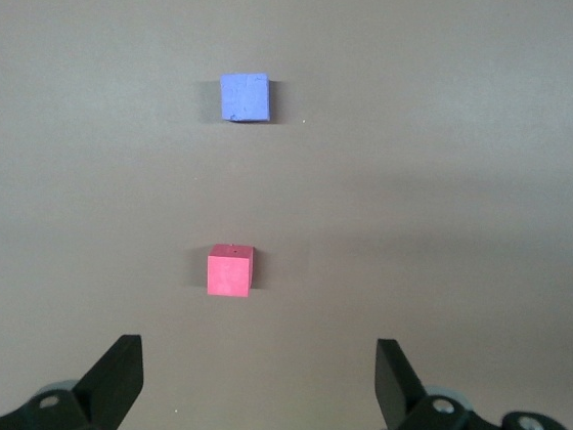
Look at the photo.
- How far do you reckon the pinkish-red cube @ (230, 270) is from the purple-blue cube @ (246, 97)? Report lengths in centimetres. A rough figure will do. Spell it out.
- twenty-four centimetres
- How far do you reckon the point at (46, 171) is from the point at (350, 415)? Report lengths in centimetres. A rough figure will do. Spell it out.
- sixty-four centimetres
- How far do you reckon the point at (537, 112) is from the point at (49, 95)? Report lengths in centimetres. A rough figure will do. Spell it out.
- seventy-two centimetres
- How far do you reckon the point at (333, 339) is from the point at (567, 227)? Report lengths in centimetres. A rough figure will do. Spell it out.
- forty-one centimetres
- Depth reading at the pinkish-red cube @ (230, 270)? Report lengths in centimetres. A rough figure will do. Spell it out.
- fifty-seven centimetres
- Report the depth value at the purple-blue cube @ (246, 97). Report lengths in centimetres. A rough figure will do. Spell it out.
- fifty-two centimetres
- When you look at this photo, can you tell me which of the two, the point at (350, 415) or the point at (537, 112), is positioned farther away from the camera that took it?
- the point at (350, 415)
